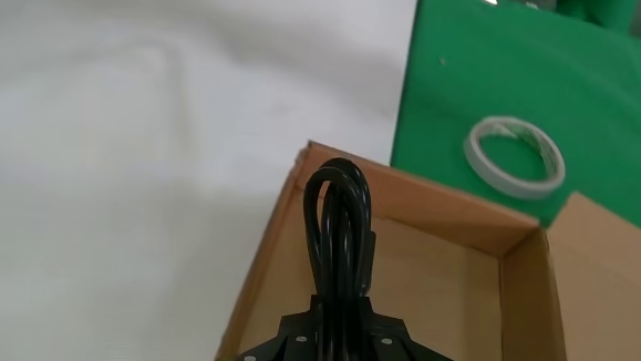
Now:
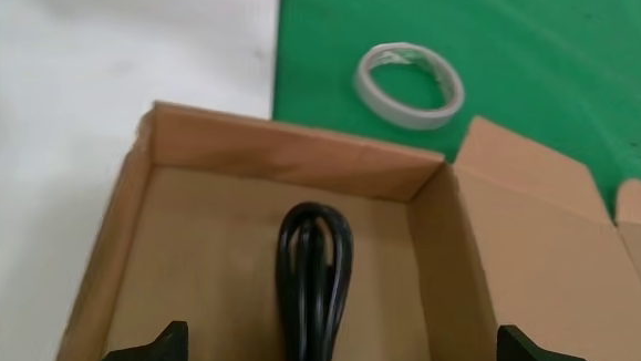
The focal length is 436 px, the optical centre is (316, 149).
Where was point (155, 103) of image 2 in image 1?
[309, 141]
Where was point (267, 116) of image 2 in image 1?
[388, 164]
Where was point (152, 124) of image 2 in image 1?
[304, 157]
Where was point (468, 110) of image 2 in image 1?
[568, 185]
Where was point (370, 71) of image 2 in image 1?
[479, 139]
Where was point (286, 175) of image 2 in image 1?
[397, 215]
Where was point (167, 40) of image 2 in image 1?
[314, 91]
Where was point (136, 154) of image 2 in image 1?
[291, 178]
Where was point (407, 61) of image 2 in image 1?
[515, 135]
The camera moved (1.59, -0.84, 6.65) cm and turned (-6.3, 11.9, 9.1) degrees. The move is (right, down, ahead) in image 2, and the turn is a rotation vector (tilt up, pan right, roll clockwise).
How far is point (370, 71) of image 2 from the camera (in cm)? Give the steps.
Match in image 1: (479, 139)
Lens distortion: small
Corrected for the turn = (479, 139) rotated by (6.3, -11.9, -9.1) degrees = (376, 75)
Disparity in x = 376 − 370 = 6 px, too small to triangulate
Estimated depth ≈ 38.2 cm
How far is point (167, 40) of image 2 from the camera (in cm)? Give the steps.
Match in image 1: (314, 91)
Lens distortion: small
Corrected for the turn = (314, 91) rotated by (6.3, -11.9, -9.1) degrees = (208, 48)
Disparity in x = 208 − 167 = 41 px
Pixels from centre = 208 − 316 = -108 px
Depth = (focal length × move right − pixels from centre × move ahead) / disparity = (436 × 1.59 − (-108) × 6.65) / 41 = (693.24 − (-718.2)) / 41 = 1411.44 / 41 = 34.4 cm
